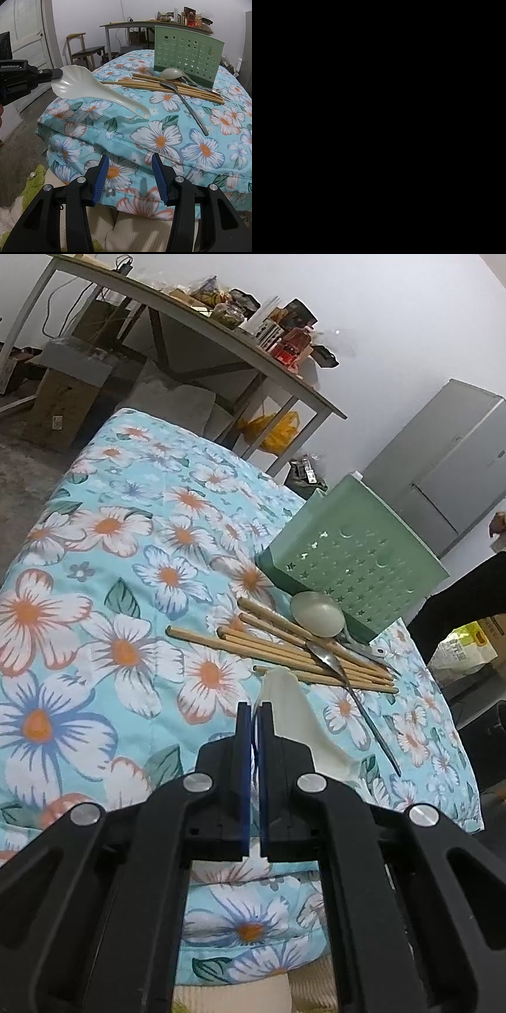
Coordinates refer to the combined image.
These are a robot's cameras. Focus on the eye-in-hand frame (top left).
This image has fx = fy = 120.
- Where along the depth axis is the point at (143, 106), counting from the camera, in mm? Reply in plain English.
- From the viewpoint of this photo, the point at (143, 106) is 170 millimetres away.
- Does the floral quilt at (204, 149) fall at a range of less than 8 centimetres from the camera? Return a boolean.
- false
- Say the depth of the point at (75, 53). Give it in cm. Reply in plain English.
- Measured from the camera, the point at (75, 53) is 123.4 centimetres away.
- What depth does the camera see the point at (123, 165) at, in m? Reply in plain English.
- The range from the camera to the point at (123, 165) is 0.150 metres.
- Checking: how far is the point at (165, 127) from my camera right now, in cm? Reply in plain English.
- In this image, the depth of the point at (165, 127) is roughly 16.5 centimetres.
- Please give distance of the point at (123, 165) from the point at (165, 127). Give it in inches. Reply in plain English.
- The segment joining the point at (123, 165) and the point at (165, 127) has a length of 3.1 inches.
